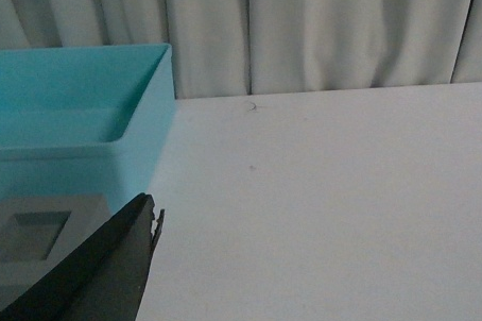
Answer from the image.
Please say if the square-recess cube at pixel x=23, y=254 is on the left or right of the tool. Left.
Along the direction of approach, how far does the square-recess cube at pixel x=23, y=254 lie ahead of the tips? 15.2 centimeters.
